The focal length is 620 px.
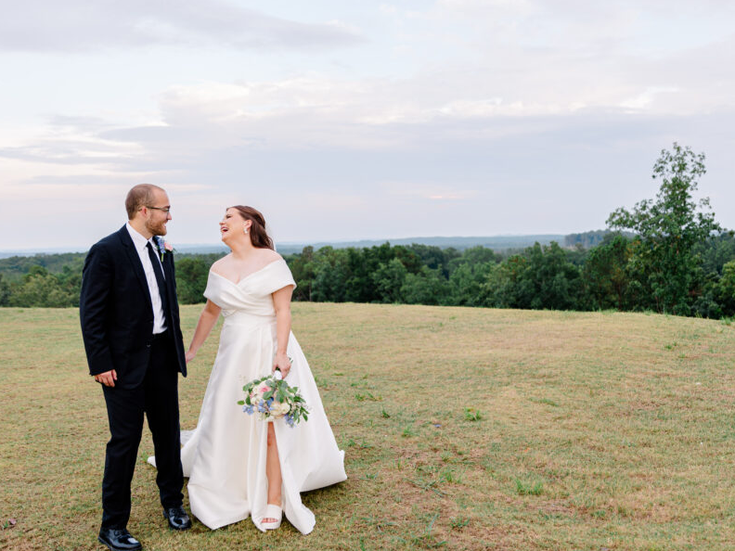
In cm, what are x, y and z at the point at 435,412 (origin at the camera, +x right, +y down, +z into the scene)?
(100, 201, 898)

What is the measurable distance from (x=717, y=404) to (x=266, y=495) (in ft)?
23.4

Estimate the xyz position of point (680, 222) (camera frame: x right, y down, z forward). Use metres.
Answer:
(18.24, -3.10, 35.13)

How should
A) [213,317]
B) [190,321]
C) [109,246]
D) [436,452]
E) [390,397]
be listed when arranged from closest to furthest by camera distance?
1. [109,246]
2. [213,317]
3. [436,452]
4. [390,397]
5. [190,321]

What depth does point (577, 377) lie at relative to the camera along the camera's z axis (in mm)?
11005

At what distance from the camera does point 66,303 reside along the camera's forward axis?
71263 millimetres

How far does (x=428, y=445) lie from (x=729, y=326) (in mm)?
13006

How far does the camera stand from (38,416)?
9303 mm

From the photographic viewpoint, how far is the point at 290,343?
5.50m

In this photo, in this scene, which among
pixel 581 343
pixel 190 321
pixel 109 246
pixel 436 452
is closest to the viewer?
pixel 109 246

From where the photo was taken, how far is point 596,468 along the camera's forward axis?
6.43 metres

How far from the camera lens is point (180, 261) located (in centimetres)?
7208

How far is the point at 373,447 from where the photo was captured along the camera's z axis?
24.0 ft

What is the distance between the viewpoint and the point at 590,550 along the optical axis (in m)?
4.58

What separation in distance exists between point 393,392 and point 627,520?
219 inches

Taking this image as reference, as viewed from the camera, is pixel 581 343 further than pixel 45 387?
Yes

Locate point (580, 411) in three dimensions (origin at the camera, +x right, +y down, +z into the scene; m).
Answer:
(3.13, 2.00, 8.90)

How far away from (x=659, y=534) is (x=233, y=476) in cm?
354

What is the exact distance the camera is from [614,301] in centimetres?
5971

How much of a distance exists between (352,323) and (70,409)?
36.8ft

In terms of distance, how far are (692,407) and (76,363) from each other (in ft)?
41.3

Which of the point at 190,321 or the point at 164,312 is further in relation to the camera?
the point at 190,321

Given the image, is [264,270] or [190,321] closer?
[264,270]
